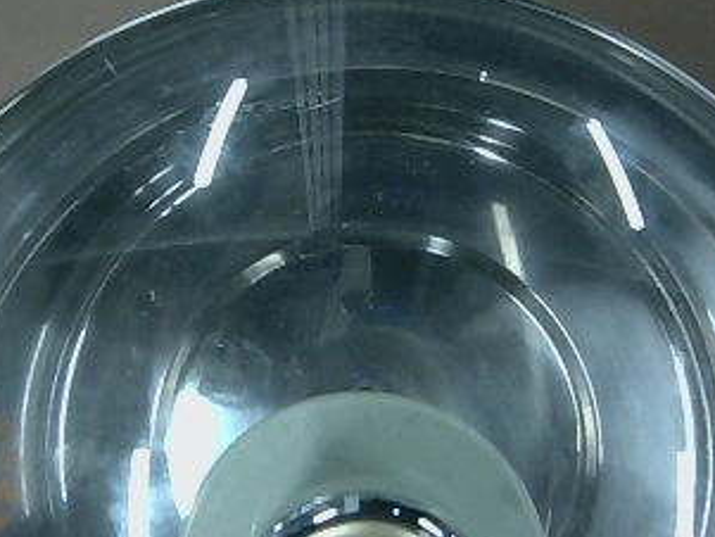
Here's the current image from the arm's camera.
Q1. Find the distance between the point at (x=210, y=20) and the camera. Give it in inches.
A1. 9.1 inches

Q2. I wonder if the point at (x=143, y=29) is further away from the camera than the point at (x=62, y=46). Return a boolean.
A2. false

Q3. How far off is the point at (x=210, y=20) from the point at (x=115, y=134)? Give it in inches.
A3. 1.3 inches

Q4. Please tell me the depth of the point at (x=383, y=48) as seen from the camera. Give it in inches.
A4. 9.5 inches

Q5. what is distance of the point at (x=172, y=108) to the camera
Give it in inches.
A5. 9.6 inches

